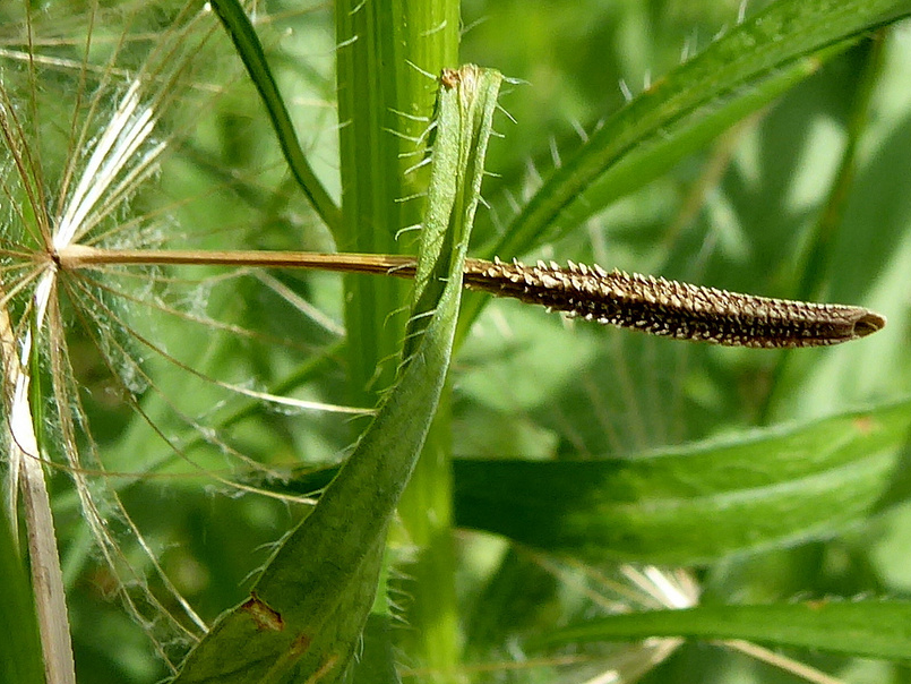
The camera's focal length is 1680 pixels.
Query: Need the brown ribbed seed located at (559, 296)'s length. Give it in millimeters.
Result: About 28mm
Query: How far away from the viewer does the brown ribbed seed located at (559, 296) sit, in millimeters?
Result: About 58mm
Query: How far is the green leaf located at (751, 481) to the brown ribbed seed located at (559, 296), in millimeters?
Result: About 20mm
